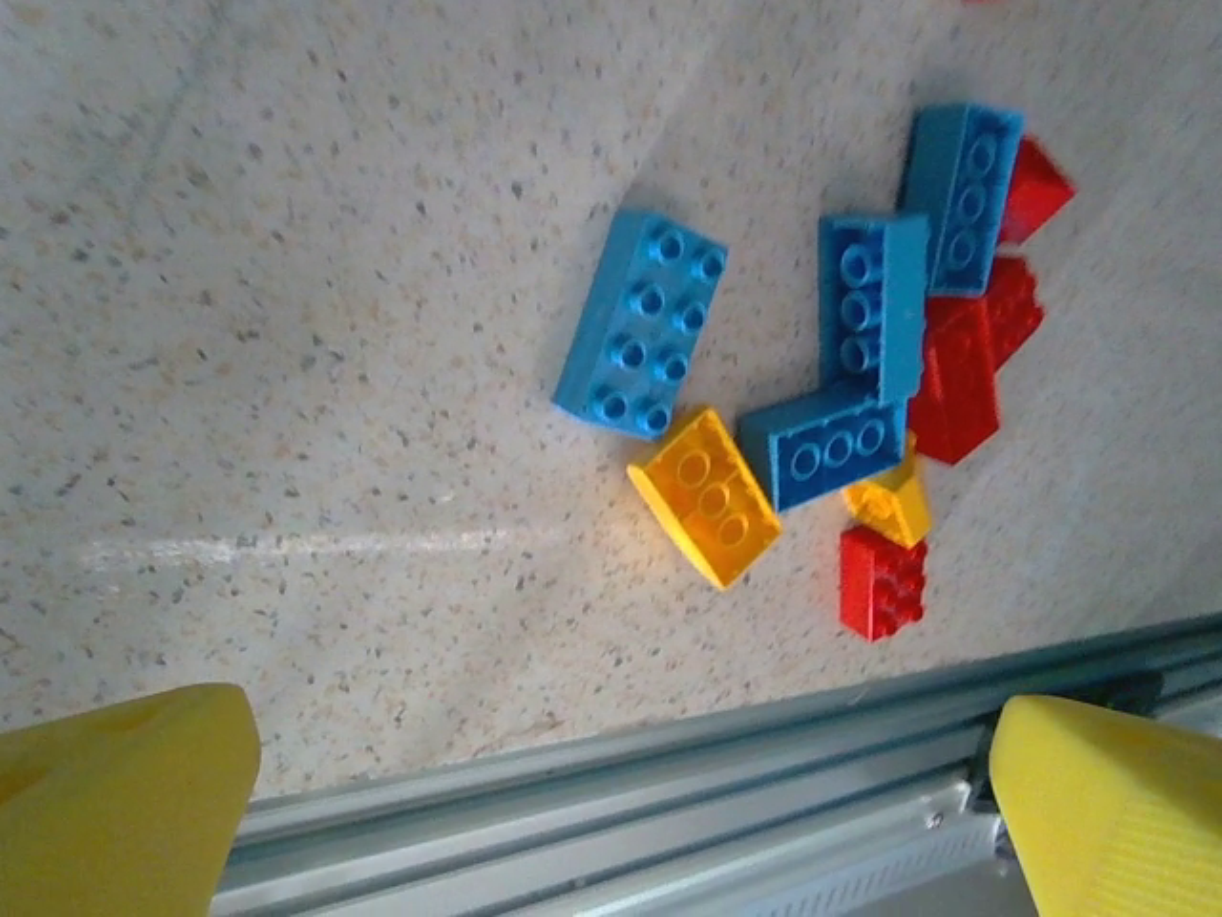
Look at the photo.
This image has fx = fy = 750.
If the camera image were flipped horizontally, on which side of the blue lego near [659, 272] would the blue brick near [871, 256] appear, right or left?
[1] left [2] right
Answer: 1
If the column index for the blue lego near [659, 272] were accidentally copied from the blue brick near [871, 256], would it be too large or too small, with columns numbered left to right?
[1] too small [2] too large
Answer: 2
